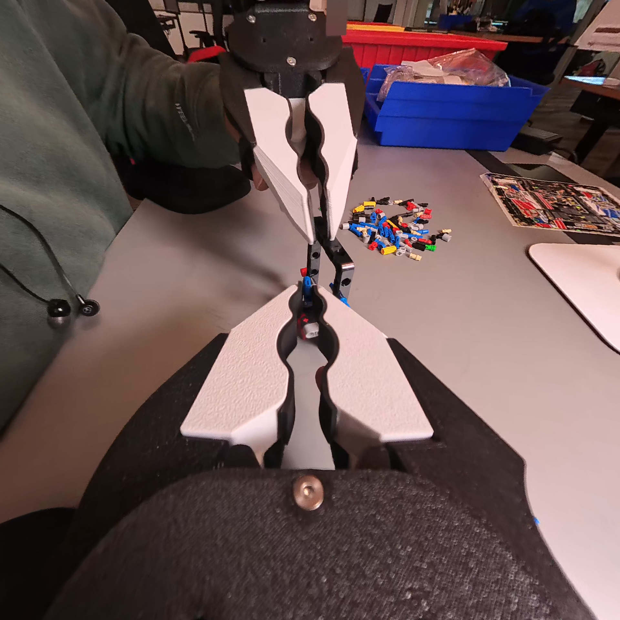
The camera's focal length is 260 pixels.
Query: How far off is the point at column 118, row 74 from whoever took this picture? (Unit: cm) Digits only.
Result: 29.6
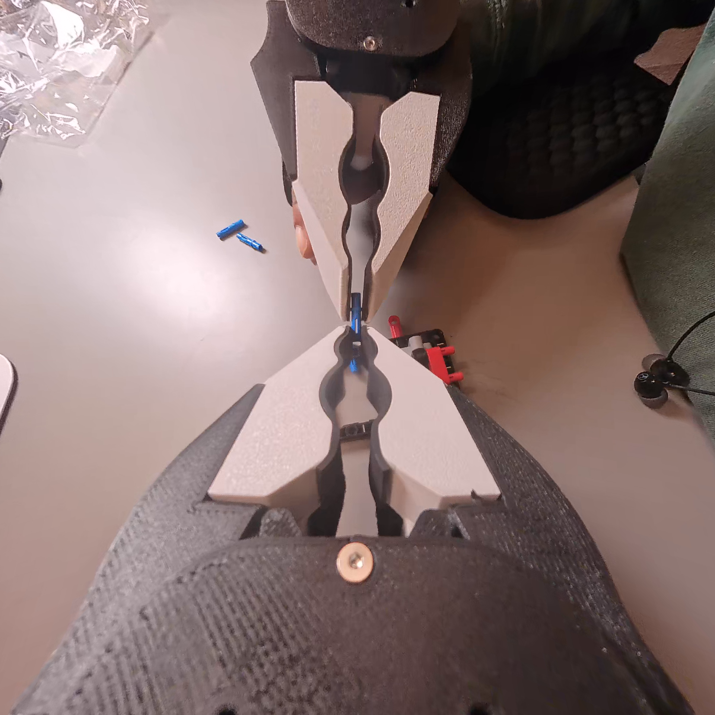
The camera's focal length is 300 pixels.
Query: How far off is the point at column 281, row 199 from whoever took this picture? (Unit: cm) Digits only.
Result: 25.4
